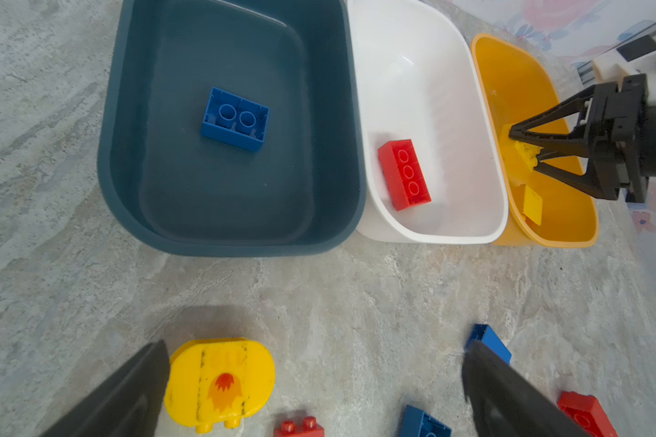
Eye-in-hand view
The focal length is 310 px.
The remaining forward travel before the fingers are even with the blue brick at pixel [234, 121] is 180 mm.
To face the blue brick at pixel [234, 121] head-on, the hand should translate 61 mm to the left and 18 mm up.
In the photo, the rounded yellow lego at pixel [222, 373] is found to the left of the gripper.
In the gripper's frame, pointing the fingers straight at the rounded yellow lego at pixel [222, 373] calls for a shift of 53 mm to the left and 87 mm down.
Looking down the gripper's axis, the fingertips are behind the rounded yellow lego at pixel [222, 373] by 54 mm.
